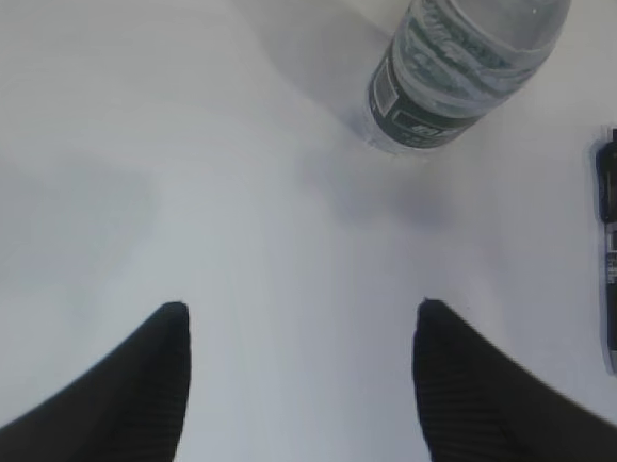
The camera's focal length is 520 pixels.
Robot, is the pen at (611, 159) under 600 mm from your finger tips? Answer yes or no.
Answer: Yes.
fingers to the bottle how far
I need it in millimetres.
Answer: 125 mm.
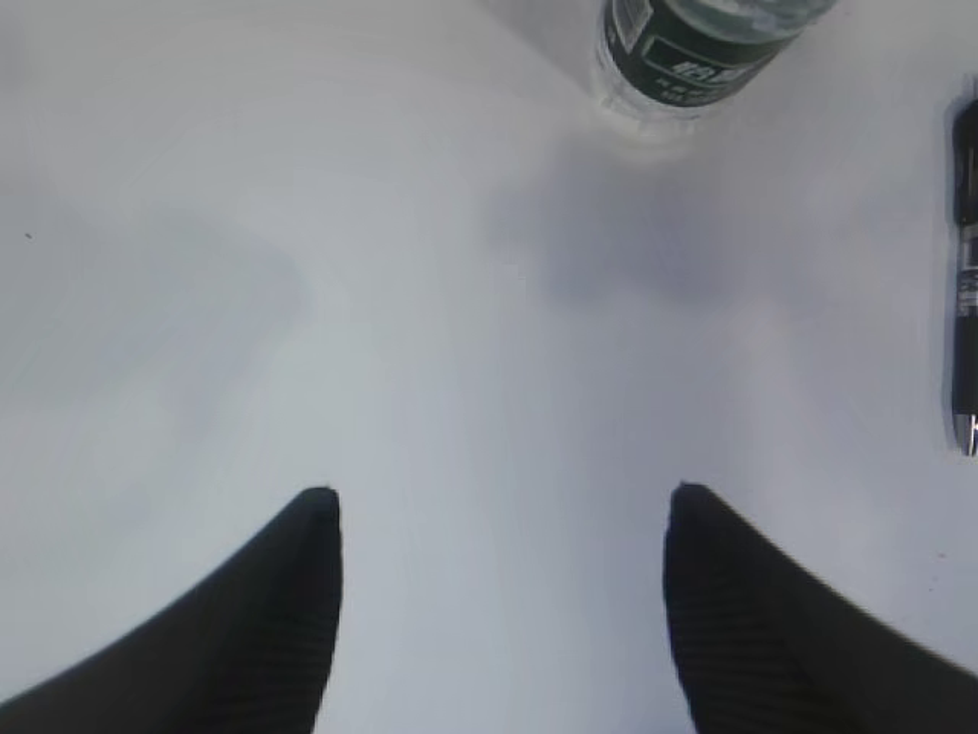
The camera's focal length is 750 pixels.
Robot, is the bottle under 400 mm from your finger tips? Answer yes or no.
Answer: Yes.
fingers to the pen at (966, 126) how far
I need it in millimetres.
Answer: 262 mm.
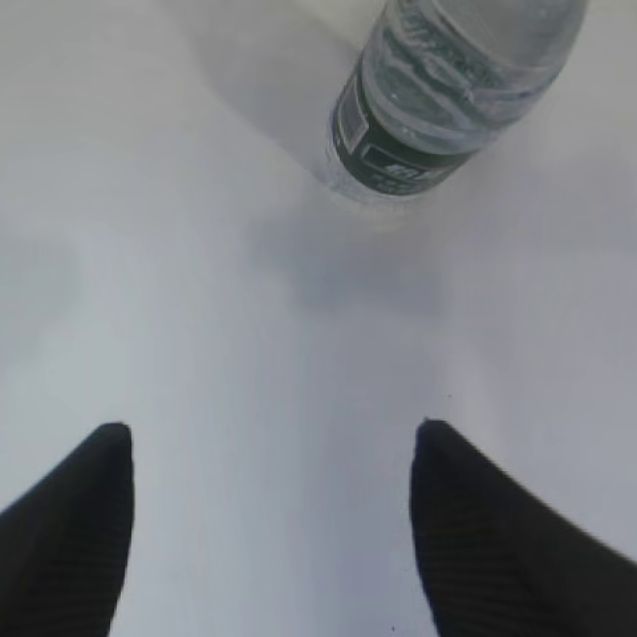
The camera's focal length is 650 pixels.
Robot, is the bottle under 80 mm from your finger tips? Answer yes or no.
Answer: No.
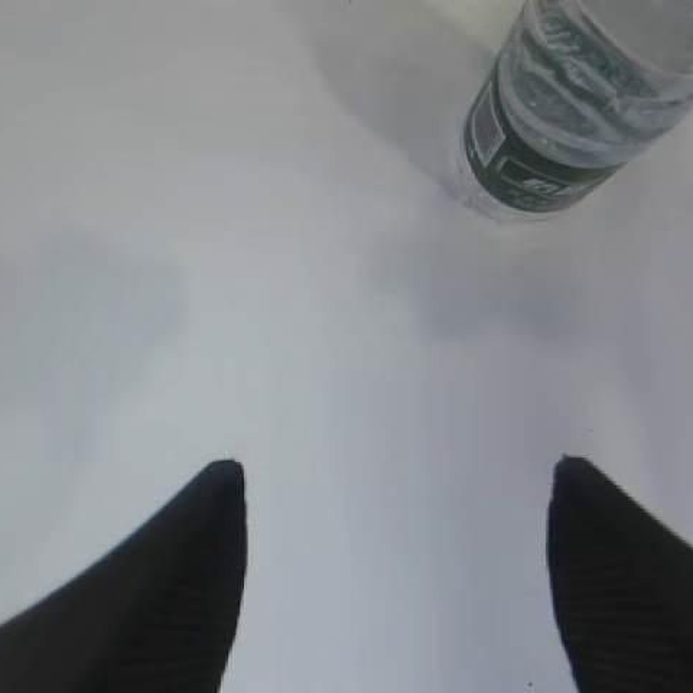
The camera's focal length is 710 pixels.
Robot, is the bottle under 60 mm from your finger tips? Answer yes or no.
Answer: No.
